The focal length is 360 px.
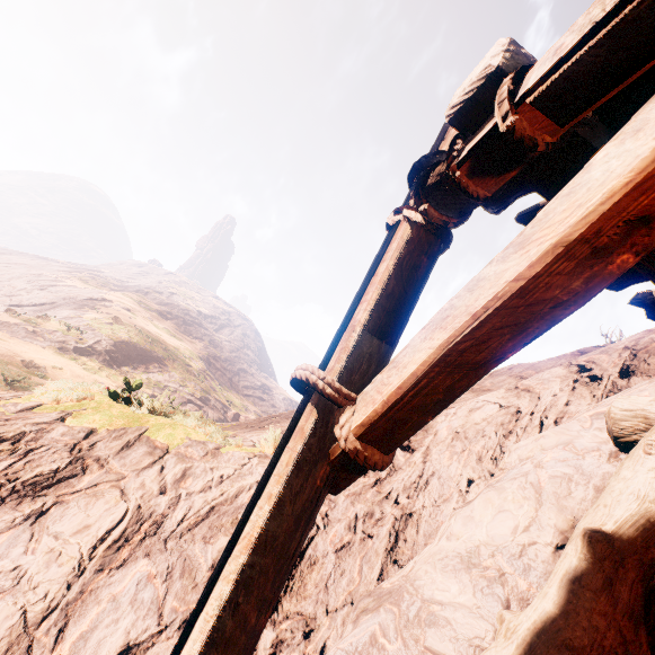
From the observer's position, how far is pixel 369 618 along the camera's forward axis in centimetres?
228

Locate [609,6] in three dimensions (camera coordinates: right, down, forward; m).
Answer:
(0.68, -0.78, 0.92)

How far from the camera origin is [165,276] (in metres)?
79.2

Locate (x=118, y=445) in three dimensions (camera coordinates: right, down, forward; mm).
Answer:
(-2332, 1326, 3937)

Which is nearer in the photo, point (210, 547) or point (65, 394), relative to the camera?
point (210, 547)

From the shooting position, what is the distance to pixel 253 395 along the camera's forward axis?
6076 cm

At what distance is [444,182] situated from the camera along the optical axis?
1.50 metres

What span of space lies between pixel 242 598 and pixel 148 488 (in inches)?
111

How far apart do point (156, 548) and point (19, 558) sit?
3.29 ft

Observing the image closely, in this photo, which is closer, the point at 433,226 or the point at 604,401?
the point at 433,226

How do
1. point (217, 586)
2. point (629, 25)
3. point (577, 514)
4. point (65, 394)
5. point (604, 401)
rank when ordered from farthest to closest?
1. point (65, 394)
2. point (604, 401)
3. point (577, 514)
4. point (217, 586)
5. point (629, 25)

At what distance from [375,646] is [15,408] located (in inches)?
182

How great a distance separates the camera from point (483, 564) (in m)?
2.30

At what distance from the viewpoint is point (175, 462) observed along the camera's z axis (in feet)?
12.9

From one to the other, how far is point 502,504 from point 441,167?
241 centimetres

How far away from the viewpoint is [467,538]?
2.54m

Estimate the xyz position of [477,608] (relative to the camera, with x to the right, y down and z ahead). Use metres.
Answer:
(0.87, 1.63, 2.06)

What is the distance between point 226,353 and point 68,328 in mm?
34447

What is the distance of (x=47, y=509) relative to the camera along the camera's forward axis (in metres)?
3.12

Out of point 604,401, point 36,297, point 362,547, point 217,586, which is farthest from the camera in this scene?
point 36,297

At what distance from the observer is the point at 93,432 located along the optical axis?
4.00 meters

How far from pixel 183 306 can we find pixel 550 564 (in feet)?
229
